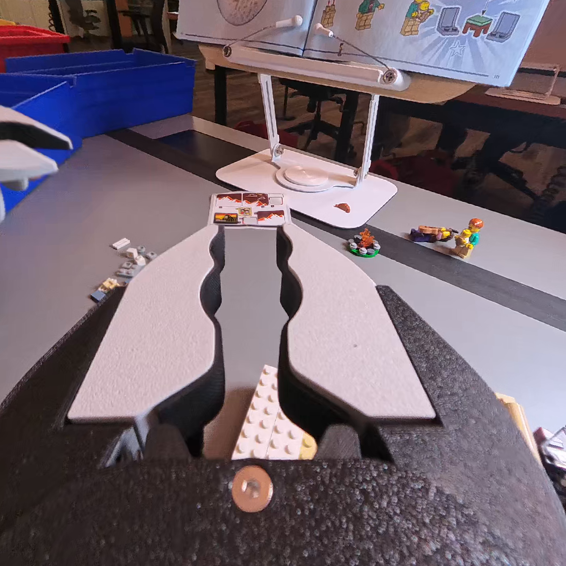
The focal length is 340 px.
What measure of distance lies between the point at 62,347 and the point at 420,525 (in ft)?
0.242

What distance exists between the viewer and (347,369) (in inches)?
2.96

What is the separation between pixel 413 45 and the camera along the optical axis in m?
0.294

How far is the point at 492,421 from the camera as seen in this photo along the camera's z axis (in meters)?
0.069

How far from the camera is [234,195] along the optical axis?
1.404 feet

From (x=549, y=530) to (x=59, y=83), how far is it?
2.107 ft

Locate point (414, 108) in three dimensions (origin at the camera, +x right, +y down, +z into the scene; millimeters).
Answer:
(601, -824, 1572)

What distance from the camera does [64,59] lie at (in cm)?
60.6

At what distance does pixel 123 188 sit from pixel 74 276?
0.178 meters

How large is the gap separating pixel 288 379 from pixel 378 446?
2.1cm

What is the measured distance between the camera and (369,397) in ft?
0.232

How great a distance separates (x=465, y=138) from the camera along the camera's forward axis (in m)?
2.169

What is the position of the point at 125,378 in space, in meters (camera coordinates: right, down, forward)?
(-0.033, 0.019, 0.069)

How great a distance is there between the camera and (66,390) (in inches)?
2.60

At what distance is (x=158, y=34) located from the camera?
303.1 cm

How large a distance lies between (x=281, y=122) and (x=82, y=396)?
345.8 cm

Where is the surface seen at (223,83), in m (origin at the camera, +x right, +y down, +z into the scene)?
(-0.431, -1.434, 2.262)

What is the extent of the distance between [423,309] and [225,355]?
0.177 metres
